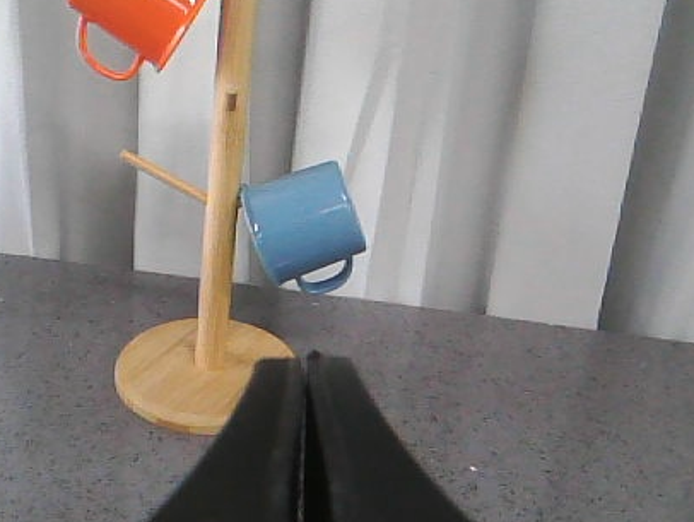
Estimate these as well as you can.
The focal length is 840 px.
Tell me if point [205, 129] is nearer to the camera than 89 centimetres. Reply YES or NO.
YES

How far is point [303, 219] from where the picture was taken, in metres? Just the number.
0.531

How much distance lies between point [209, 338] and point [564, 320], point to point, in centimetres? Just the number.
32.5

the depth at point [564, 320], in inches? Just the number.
29.3

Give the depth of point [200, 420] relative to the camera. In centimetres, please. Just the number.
54.5

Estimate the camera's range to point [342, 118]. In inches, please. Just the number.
26.3

